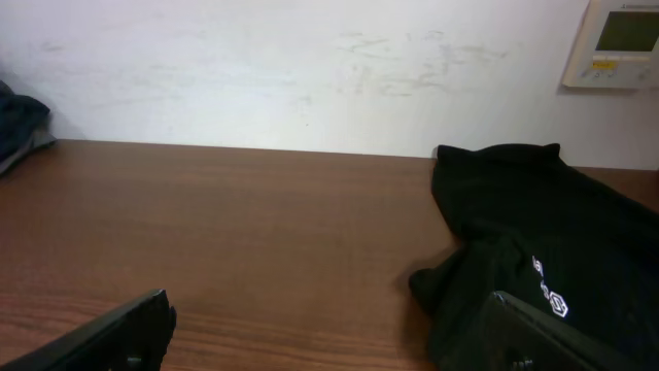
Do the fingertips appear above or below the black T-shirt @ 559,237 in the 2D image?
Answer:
below
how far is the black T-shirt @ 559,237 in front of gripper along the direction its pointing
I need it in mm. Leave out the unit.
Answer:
260
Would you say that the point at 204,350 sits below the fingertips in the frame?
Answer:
yes
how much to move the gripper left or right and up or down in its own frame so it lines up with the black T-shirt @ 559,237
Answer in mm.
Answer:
right 273; down 148
